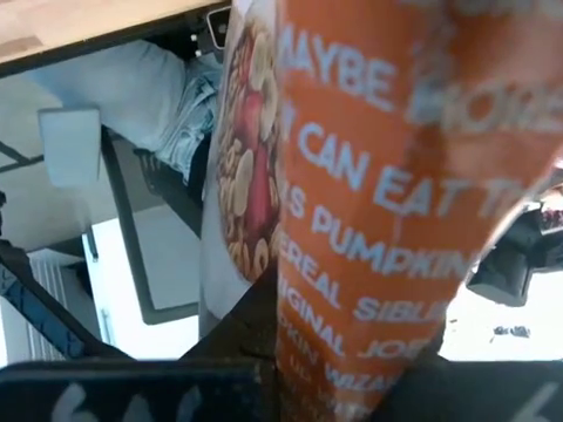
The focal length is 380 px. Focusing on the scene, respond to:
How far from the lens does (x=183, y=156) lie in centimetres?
79.8

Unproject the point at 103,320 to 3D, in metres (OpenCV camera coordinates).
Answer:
(-1.178, 0.727, 2.423)

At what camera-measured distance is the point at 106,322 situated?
7.947 ft

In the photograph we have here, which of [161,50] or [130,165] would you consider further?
[130,165]

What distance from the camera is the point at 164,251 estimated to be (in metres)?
0.942

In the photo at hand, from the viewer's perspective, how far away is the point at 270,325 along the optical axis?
0.069 metres

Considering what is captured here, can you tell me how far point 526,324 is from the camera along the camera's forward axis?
11.336 ft

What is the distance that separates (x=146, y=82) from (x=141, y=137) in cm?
12.7

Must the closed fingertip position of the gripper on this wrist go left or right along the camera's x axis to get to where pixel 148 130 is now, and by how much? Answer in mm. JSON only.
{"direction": "left", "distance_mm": 281}

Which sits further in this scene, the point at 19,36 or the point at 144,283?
the point at 144,283

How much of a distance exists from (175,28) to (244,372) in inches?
16.83

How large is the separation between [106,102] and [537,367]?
761 mm

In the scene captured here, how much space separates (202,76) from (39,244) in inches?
97.89

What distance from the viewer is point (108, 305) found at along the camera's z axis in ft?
8.064

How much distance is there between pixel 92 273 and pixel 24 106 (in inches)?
58.99

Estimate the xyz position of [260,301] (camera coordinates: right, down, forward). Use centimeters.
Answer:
(-0.4, 1.9, 8.0)

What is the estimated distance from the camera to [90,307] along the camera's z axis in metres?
2.601

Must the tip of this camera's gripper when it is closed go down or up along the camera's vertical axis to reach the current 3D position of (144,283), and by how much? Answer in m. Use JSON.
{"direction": "down", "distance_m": 0.157}

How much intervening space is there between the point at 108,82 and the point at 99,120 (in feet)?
0.225

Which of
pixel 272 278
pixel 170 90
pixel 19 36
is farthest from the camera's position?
pixel 170 90

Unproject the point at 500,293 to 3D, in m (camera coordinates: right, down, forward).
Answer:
(0.289, 0.110, 0.521)

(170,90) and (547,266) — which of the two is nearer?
(547,266)

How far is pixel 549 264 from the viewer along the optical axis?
0.539m

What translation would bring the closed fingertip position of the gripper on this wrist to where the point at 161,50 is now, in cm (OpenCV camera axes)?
(-24.1, -33.8, 62.9)

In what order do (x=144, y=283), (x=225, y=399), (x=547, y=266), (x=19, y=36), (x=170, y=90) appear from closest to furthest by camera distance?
1. (x=225, y=399)
2. (x=19, y=36)
3. (x=547, y=266)
4. (x=170, y=90)
5. (x=144, y=283)

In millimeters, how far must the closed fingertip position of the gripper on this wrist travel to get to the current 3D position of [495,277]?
499

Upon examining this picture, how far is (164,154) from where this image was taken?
82.2cm
